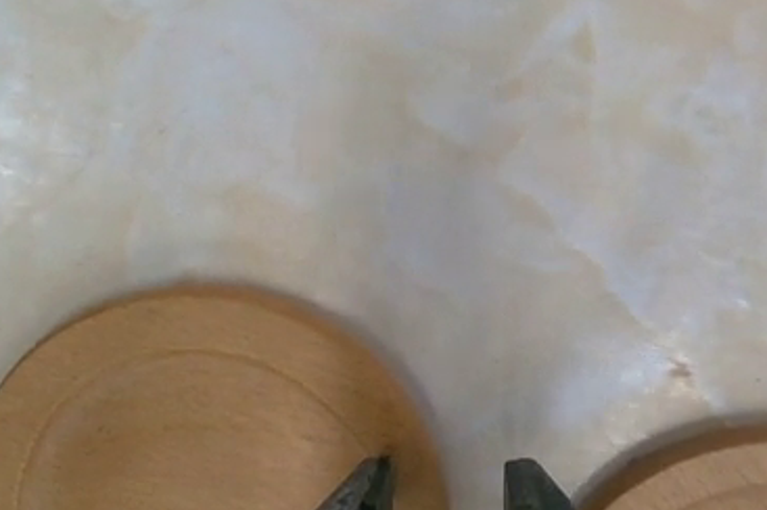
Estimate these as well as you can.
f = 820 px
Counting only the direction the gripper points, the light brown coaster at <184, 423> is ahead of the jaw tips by 6 mm.
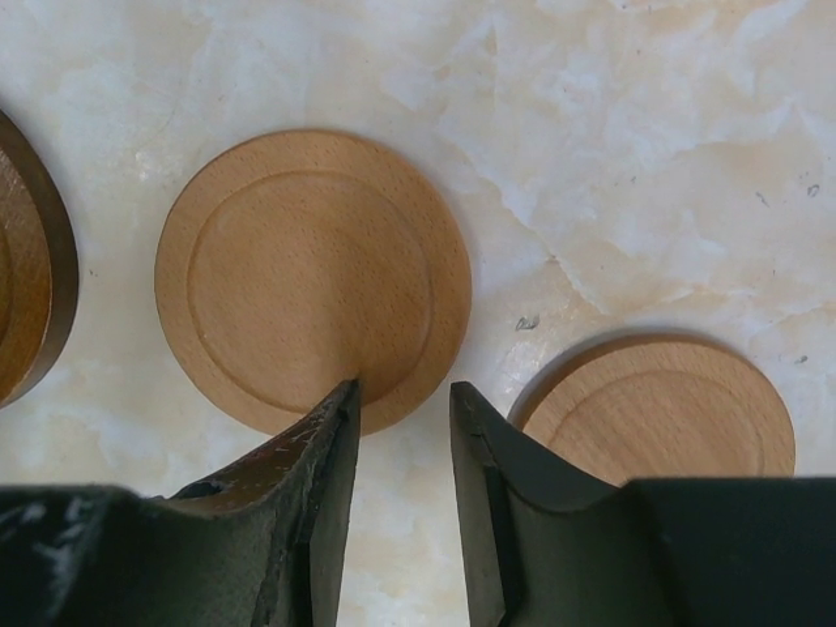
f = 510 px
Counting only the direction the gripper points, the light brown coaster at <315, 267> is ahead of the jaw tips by 23 mm.
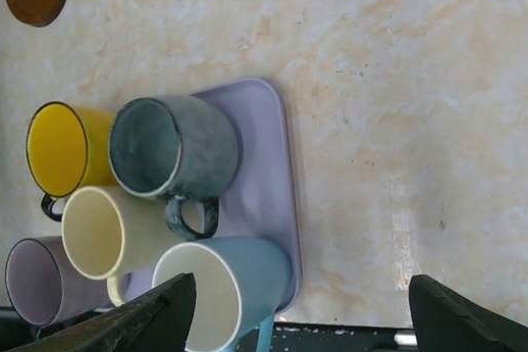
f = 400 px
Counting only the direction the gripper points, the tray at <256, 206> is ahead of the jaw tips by 174 mm.
